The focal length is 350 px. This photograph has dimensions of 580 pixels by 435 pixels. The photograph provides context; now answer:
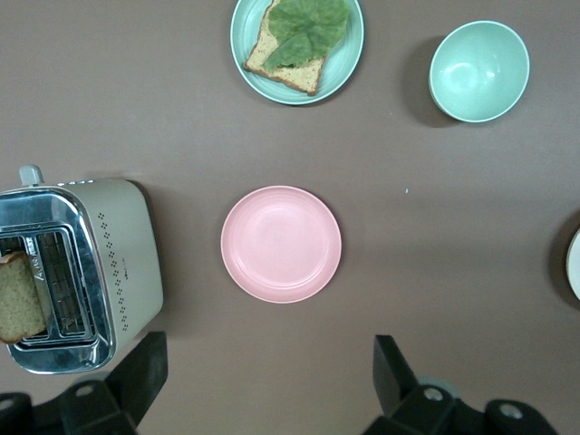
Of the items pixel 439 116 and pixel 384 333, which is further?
pixel 384 333

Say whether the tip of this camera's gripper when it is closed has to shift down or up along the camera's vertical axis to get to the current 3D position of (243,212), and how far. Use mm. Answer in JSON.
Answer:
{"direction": "up", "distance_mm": 77}

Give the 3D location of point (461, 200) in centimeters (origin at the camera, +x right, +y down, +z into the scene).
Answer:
(27.4, -3.4, 56.8)

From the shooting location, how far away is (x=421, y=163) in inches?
22.13

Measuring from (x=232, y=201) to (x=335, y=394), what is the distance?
396 millimetres

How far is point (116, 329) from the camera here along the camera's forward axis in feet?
1.53

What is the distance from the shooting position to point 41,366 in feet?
1.54

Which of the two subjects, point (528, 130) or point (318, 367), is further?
point (318, 367)

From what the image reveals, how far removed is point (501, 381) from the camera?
613mm

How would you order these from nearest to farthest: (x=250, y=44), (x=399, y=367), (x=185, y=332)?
(x=399, y=367) → (x=250, y=44) → (x=185, y=332)

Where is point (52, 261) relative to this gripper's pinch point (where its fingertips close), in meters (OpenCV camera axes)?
(-0.299, -0.011, 0.283)

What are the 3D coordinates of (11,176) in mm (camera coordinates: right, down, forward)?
(-489, -78, 605)

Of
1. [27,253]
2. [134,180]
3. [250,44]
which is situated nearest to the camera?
[27,253]

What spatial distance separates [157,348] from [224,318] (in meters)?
0.51

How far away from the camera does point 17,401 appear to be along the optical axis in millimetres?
98

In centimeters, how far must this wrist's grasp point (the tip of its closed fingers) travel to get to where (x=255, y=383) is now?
53.9

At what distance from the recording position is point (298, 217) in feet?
1.93

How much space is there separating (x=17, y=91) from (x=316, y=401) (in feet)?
2.44

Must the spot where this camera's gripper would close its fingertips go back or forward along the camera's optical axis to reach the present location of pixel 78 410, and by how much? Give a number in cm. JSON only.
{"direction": "back", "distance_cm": 6.9}

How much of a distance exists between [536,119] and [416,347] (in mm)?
420

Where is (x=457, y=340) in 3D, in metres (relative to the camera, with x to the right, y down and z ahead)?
(0.286, 0.207, 0.606)

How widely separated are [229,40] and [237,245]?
0.33m

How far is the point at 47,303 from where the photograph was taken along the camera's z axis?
1.496 ft

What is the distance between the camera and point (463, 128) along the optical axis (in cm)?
54.9

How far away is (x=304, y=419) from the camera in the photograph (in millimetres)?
650

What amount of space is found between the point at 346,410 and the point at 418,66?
60.4cm
